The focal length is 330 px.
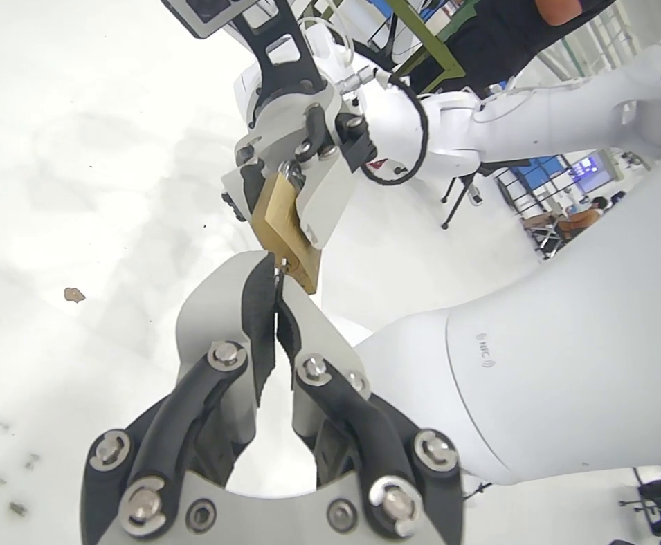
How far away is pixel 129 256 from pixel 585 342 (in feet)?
1.336

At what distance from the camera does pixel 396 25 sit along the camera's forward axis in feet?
7.775

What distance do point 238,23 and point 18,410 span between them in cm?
26.2

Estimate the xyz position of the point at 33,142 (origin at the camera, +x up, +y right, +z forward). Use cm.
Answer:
(11.0, -24.7, 23.9)

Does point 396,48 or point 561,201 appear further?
point 561,201

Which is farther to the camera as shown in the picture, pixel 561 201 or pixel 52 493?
pixel 561 201

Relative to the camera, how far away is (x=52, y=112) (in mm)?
264

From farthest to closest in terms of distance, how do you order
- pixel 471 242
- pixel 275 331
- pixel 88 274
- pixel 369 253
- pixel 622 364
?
pixel 471 242 > pixel 369 253 > pixel 622 364 > pixel 88 274 > pixel 275 331

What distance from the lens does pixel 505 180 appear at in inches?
202.36

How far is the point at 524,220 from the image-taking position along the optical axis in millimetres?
5172

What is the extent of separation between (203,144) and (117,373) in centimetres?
29.1

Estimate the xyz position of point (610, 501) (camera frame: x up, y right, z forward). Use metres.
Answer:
(-2.159, 2.666, 3.180)

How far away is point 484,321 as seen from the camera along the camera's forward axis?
39.8cm

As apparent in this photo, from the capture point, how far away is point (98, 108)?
30.2cm

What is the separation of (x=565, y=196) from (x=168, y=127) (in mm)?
5887

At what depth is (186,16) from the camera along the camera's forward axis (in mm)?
150

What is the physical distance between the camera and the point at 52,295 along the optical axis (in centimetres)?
20.3

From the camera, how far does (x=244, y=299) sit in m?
0.104

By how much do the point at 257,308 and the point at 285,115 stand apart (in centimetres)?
13.4

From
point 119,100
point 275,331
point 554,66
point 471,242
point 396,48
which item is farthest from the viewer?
point 554,66

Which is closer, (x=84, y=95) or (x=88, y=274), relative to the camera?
(x=88, y=274)

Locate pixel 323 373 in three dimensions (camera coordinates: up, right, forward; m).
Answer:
(-0.027, -0.002, 0.088)

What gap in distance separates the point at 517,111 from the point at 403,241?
202.8 cm
